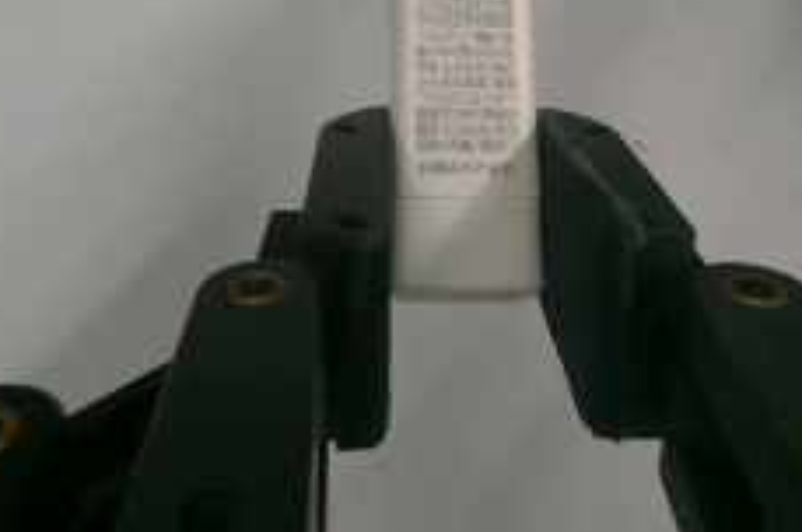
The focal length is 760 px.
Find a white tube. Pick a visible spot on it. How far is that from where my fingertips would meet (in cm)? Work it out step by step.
Where the fingertips would meet: at (478, 181), depth: about 11.2 cm
White tube: at (464, 12), depth: about 10.3 cm
Forward = object depth - fingertip depth = 10.3 - 11.2 = -0.9 cm
Right of the fingertips: about -0.3 cm
Down from the fingertips: about -2.3 cm
Distance = sqrt(forward^2 + right^2 + down^2) = sqrt((-0.9)^2 + (-0.3)^2 + (-2.3)^2) = 2.5 cm
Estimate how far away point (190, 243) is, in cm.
16.2
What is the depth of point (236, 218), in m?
0.167
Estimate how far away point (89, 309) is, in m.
0.153
